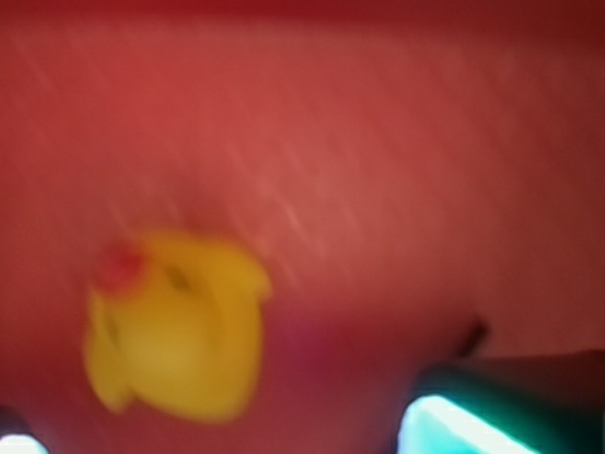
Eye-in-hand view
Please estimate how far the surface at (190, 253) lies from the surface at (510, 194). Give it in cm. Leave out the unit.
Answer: 6.9
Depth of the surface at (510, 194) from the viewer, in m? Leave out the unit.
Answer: 0.106
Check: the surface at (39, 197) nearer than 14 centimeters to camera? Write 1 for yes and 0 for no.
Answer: 1
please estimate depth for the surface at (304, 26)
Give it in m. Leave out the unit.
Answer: 0.098
